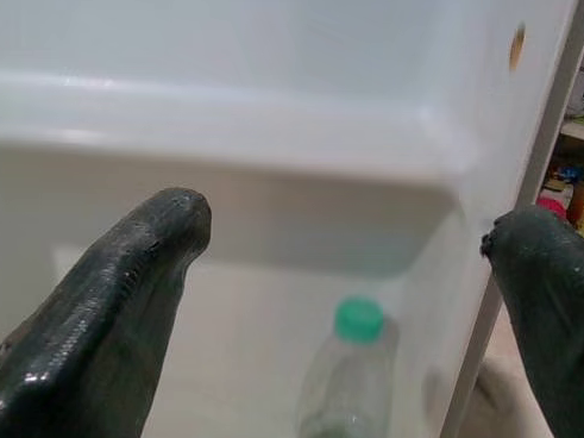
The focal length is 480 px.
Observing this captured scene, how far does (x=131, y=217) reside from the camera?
0.085 metres

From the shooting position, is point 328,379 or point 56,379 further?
point 328,379

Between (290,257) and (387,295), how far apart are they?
0.064 meters

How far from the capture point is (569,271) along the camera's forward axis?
73 millimetres

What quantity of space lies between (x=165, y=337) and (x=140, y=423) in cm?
1.4

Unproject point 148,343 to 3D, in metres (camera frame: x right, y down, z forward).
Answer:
(-0.022, 0.019, 0.075)

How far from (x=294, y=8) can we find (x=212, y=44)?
0.043 meters

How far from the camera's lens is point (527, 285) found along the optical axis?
0.085 metres

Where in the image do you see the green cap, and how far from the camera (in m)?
(358, 320), 0.292 m

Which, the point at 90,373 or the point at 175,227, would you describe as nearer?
the point at 90,373

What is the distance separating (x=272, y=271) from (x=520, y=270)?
0.753ft

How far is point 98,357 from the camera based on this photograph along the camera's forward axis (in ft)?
0.203

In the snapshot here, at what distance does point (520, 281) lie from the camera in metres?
0.087

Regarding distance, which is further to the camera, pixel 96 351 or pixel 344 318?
pixel 344 318

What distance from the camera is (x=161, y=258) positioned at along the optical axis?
0.079m

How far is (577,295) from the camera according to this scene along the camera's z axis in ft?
0.232

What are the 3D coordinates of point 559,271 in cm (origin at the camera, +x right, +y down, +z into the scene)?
(4.2, 0.8, 7.5)

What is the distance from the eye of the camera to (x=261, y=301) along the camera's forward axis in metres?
0.320
